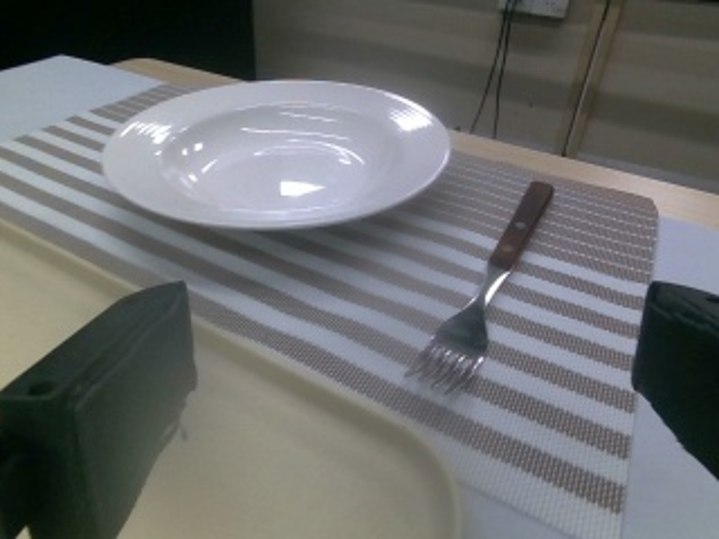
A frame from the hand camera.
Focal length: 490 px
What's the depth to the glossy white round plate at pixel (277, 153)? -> 13.8in
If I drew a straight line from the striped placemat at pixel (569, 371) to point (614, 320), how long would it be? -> 1.8in
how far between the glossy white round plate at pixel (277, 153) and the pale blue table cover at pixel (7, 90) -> 12.0in
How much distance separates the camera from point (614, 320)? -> 9.0in
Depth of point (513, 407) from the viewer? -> 7.5in
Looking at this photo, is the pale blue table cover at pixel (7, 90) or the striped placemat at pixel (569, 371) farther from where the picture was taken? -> the pale blue table cover
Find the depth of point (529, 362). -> 8.2in
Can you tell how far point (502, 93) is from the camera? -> 53.8in
